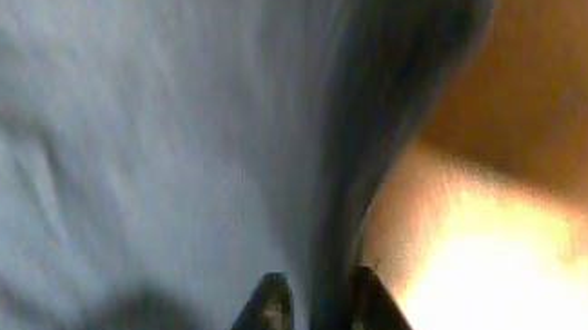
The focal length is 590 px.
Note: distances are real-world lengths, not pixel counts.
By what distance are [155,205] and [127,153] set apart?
16mm

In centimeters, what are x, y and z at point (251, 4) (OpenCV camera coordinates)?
(-1.0, -3.8, 13.8)

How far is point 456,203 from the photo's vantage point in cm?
12.9

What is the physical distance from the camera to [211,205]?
0.497ft

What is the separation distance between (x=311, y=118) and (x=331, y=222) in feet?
0.081

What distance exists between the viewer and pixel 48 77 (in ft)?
0.522

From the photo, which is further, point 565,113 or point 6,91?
point 6,91

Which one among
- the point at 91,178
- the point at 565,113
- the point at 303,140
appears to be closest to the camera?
the point at 565,113

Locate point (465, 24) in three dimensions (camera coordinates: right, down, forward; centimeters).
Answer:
(3.7, -3.0, 12.2)

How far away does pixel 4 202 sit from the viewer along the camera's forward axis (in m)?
0.171

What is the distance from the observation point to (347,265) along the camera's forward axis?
0.141 meters

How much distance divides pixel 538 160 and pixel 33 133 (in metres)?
0.129

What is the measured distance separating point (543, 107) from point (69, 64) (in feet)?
0.388

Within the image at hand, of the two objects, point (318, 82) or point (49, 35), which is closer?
point (318, 82)

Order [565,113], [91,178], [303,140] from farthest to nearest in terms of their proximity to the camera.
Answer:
[91,178], [303,140], [565,113]

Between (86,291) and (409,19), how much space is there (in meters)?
0.113

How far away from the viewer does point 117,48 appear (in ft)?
0.498

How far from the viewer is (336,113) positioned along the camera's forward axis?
0.136 m

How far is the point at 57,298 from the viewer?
171 millimetres

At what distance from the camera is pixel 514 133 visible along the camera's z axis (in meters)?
0.122

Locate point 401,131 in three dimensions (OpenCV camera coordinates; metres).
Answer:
(0.024, -0.008, 0.131)

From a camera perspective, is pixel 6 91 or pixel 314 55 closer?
pixel 314 55

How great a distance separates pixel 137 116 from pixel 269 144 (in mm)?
37
